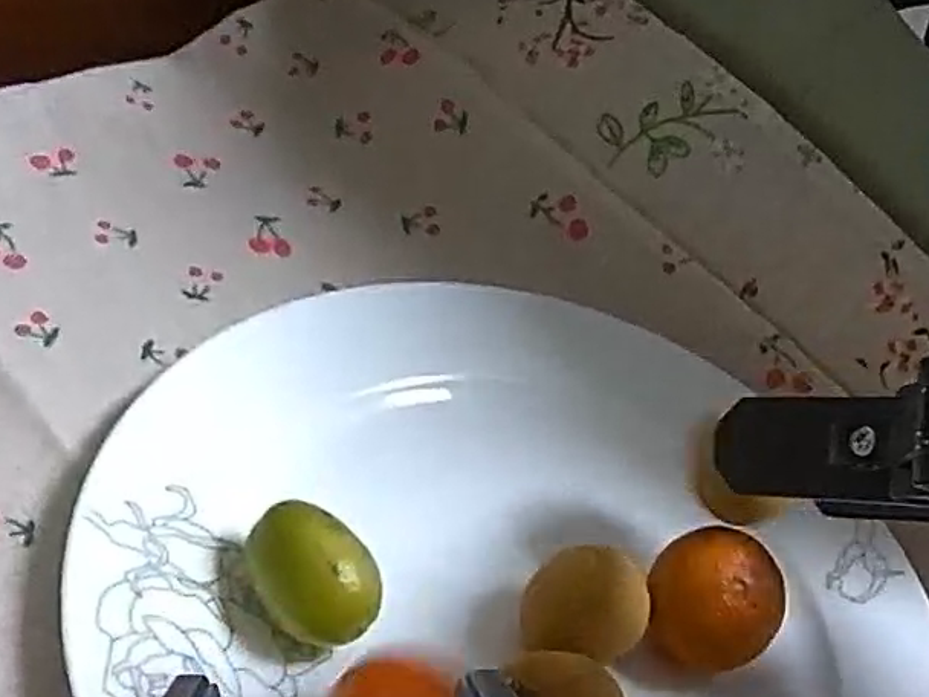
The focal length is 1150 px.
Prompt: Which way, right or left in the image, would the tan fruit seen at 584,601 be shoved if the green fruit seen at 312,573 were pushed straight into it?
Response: Right.

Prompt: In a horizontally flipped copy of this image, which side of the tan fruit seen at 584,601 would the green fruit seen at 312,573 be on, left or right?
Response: Right.

